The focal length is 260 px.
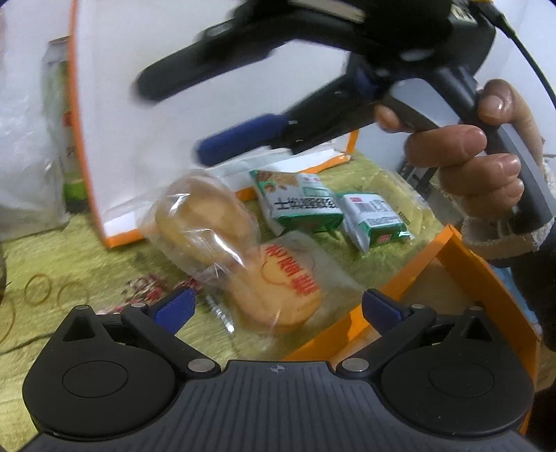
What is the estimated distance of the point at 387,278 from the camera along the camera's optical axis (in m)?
0.28

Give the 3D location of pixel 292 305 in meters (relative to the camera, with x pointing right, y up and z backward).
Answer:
(0.009, -0.052, -0.173)

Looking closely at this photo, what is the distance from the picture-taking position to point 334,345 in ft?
0.49

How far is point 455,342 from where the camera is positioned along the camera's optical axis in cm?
6.2

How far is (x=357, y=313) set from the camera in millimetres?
169

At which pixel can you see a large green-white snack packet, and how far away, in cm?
(298, 201), 26.8 cm

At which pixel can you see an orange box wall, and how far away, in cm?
[417,264], 23.4 cm

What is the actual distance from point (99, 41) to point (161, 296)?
21.1 cm

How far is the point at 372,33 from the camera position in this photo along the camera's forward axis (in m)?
0.08

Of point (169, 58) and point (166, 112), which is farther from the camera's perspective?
point (166, 112)

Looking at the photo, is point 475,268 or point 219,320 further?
point 475,268

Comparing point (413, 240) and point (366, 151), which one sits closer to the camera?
point (413, 240)

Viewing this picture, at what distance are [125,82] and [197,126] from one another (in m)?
0.09

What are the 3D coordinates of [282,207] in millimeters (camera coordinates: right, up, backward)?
(4, 21, -255)

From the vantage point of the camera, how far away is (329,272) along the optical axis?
0.21 metres

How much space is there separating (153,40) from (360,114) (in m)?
0.18

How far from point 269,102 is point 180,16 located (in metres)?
0.15

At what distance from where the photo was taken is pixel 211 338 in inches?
7.07

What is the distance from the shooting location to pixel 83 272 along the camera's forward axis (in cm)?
17.5
